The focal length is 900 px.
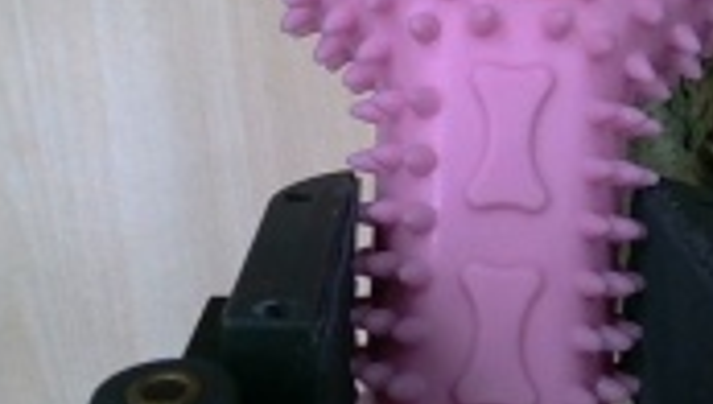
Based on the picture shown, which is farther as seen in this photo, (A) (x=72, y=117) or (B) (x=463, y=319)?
(A) (x=72, y=117)

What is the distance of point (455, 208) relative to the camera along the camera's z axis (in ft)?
0.252

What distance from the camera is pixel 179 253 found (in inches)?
10.55

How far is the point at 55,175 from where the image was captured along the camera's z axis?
27.6 centimetres

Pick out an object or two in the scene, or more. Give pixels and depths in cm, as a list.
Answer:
- pink spiky bone toy (500, 179): 7.6 cm

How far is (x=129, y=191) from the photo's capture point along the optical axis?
0.894 feet

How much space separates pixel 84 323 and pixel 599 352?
0.217 metres

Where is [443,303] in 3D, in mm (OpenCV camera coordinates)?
(8, 9, 77)

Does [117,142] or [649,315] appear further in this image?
[117,142]

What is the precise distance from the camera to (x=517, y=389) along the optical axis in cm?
7.6

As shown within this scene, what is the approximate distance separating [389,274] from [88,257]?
0.209 m

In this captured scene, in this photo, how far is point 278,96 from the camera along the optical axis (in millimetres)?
272

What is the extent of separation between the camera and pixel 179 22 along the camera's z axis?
279mm

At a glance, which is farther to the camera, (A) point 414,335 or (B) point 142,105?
(B) point 142,105

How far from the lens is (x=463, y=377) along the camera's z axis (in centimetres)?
7.6

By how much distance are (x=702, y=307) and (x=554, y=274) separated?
0.012 m

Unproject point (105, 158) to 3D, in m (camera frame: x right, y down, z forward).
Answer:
(-0.076, -0.013, 0.275)

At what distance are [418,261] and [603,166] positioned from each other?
18mm
